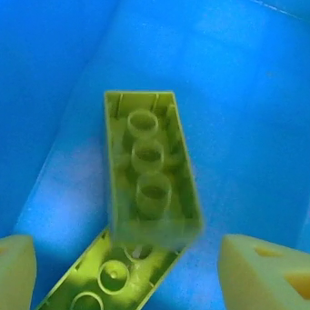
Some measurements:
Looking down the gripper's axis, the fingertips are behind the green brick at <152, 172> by 0.041 m.
